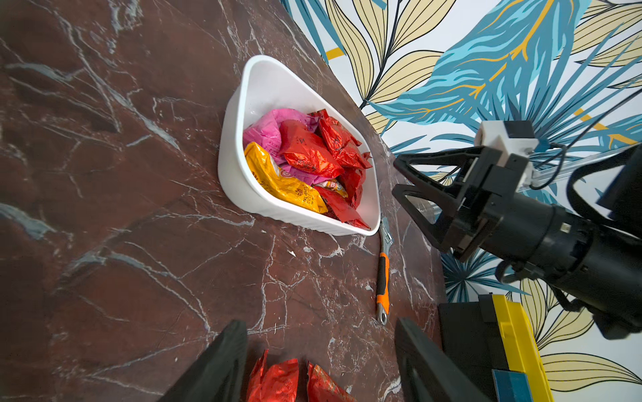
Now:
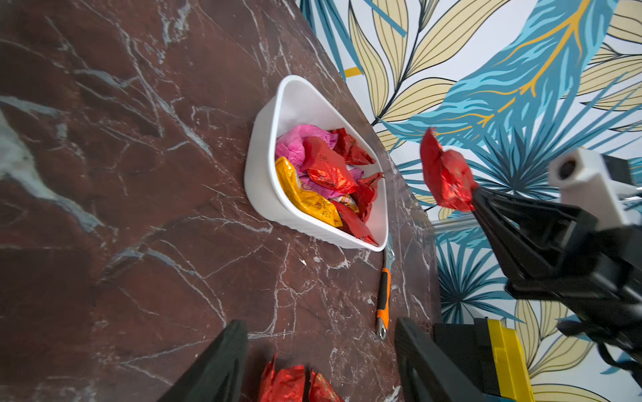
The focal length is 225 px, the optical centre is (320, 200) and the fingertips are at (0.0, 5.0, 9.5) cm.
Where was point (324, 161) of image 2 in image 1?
[301, 143]
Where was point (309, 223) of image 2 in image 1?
[291, 212]
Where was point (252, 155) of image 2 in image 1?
[224, 145]
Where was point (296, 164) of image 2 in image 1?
[272, 150]
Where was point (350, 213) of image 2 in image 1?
[336, 197]
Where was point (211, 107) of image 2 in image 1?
[175, 98]
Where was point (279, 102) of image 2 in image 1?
[246, 84]
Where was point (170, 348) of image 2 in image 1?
[144, 354]
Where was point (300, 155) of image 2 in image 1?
[275, 140]
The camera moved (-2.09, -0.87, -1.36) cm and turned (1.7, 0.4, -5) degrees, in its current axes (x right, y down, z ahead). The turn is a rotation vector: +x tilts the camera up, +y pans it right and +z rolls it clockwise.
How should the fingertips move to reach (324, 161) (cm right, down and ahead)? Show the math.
Same point in image 1: (301, 143)
Lens distortion: small
With the camera's turn undone = (301, 143) rotated by (-1.7, -0.4, 5) degrees = (304, 149)
Parallax in x = 304 - 324 = -20 px
Pixels from centre = 304 - 320 = -16 px
Depth = (focal length * move right - pixels from centre * move ahead) / parallax = (225 * (-2.09) - (-16) * (-1.36)) / (-20) = (-470.25 - 21.76) / (-20) = -492.01 / (-20) = 24.6 cm
Right of the camera ≈ 0.5 cm
Down from the camera ≈ -4.0 cm
From the fingertips = (right, down, depth) - fingertips = (0.5, -4.0, 24.6) - (0.0, 5.0, 9.5) = (0.5, -9.0, 15.1) cm
Between the fingers? no
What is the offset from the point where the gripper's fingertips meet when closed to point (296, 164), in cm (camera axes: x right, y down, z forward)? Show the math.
Same point in image 1: (272, 150)
Lens distortion: small
With the camera's turn undone = (272, 150) rotated by (-1.7, -0.4, 5) degrees = (275, 153)
Parallax in x = 275 - 296 = -21 px
Pixels from centre = 275 - 320 = -45 px
Depth = (focal length * move right - pixels from centre * move ahead) / parallax = (225 * (-2.09) - (-45) * (-1.36)) / (-21) = (-470.25 - 61.2) / (-21) = -531.45 / (-21) = 25.3 cm
Right of the camera ≈ -2.6 cm
Down from the camera ≈ -3.8 cm
From the fingertips = (right, down, depth) - fingertips = (-2.6, -3.8, 25.3) - (0.0, 5.0, 9.5) = (-2.6, -8.8, 15.8) cm
Between the fingers? no
